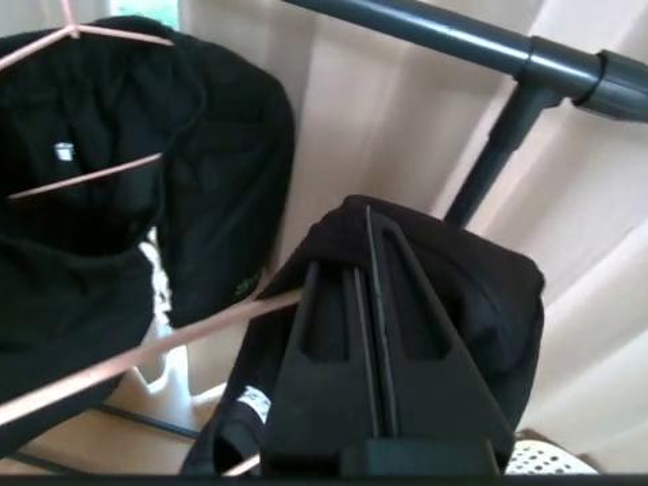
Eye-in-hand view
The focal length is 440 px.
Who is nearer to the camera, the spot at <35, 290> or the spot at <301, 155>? the spot at <35, 290>
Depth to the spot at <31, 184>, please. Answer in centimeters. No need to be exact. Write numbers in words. forty-one centimetres
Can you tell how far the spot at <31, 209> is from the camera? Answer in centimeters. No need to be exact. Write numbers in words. thirty-nine centimetres
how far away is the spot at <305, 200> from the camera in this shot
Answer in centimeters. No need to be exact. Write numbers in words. sixty-eight centimetres
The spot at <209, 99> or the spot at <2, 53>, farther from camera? the spot at <209, 99>
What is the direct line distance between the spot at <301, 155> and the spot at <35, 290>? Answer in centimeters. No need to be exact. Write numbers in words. thirty-five centimetres
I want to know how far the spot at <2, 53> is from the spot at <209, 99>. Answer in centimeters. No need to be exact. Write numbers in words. sixteen centimetres
